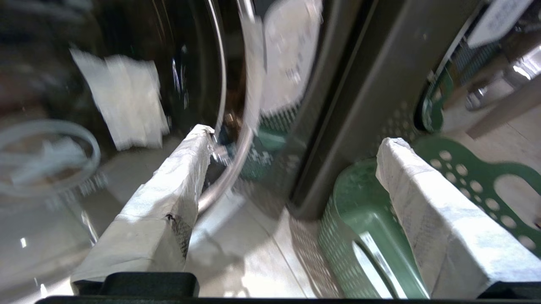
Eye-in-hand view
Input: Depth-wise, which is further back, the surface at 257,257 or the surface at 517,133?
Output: surface at 517,133
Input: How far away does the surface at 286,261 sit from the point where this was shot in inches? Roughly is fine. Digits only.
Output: 26
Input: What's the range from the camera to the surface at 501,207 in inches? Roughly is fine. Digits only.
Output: 18
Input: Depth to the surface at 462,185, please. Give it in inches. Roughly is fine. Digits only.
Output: 20
